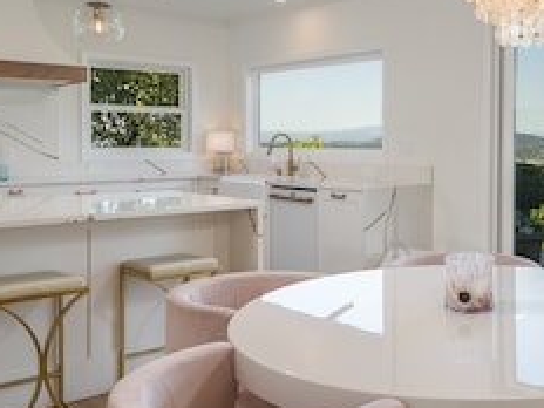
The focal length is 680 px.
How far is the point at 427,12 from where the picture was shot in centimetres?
473

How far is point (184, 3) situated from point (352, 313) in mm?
4981

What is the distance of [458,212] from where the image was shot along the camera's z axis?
14.9ft

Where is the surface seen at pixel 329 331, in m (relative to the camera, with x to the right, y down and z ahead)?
(0.15, 0.31, 1.68)

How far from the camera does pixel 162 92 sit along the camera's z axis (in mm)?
6870

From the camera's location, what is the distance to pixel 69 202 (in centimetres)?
375

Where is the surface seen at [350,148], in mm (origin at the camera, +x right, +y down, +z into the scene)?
(699, -473, 5780)

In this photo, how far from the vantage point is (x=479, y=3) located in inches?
82.2

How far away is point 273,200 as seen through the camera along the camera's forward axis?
5.72m

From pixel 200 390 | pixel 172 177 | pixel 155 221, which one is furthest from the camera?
pixel 172 177

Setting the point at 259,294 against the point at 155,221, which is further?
the point at 155,221

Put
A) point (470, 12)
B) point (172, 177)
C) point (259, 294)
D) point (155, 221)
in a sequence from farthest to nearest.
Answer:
point (172, 177) > point (470, 12) > point (155, 221) > point (259, 294)

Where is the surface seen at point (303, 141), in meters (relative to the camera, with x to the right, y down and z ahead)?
(0.34, -0.58, 6.39)

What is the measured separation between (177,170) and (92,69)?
1.14 metres

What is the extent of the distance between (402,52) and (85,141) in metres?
2.89

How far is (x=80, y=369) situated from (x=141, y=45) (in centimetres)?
382

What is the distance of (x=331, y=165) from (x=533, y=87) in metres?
2.18

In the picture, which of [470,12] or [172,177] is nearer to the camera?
[470,12]

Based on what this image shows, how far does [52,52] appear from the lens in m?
5.72

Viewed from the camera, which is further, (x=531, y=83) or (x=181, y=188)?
(x=181, y=188)

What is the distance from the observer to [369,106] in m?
5.62

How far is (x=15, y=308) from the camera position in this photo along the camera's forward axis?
3.32 meters

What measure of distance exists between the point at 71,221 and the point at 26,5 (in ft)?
10.4
